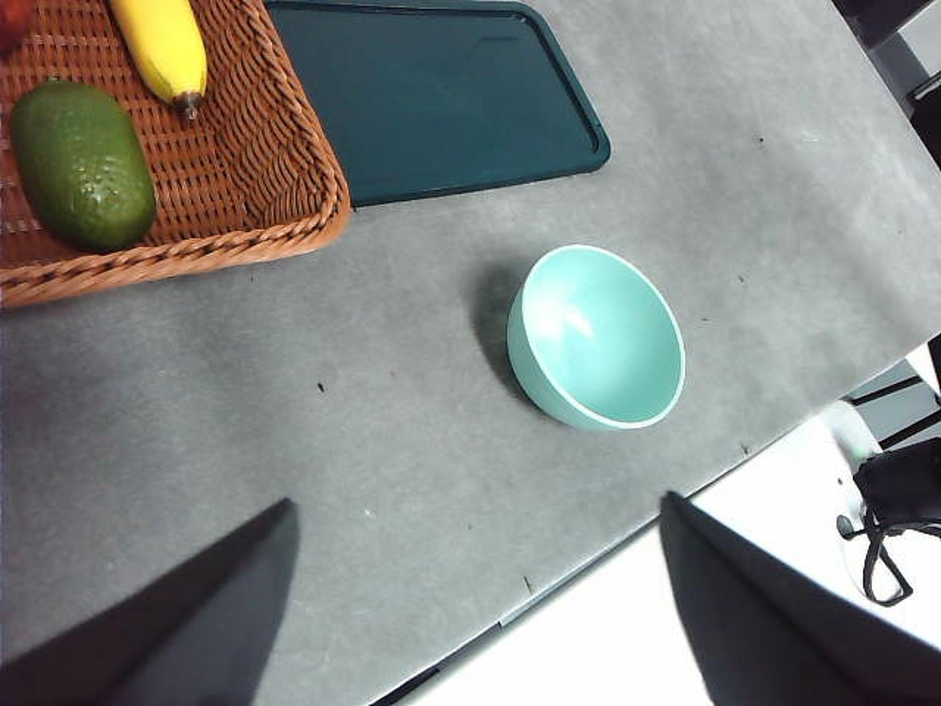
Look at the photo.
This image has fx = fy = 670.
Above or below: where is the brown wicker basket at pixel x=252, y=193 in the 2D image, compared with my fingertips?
Above.
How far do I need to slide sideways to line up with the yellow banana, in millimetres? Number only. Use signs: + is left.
163
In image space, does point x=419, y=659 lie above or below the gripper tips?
Below.
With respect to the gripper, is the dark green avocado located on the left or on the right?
left
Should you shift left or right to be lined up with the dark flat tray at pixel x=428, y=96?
left
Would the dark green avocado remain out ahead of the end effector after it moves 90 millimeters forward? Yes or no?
Yes.
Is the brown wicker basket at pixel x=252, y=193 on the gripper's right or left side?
left
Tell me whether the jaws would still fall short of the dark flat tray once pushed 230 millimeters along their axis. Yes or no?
Yes.
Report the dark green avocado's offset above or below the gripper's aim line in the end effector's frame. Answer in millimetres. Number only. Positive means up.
47
